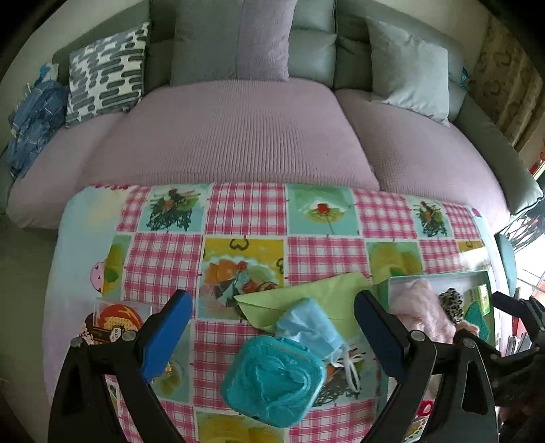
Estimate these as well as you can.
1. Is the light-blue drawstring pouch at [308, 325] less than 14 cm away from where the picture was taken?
No
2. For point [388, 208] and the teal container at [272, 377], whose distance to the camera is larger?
Point [388, 208]
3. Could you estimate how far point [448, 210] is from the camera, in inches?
~13.8 in
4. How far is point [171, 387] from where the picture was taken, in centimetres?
~19.7 cm
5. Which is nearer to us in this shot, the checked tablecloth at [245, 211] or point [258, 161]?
The checked tablecloth at [245, 211]
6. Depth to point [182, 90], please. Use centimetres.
~51.8 cm
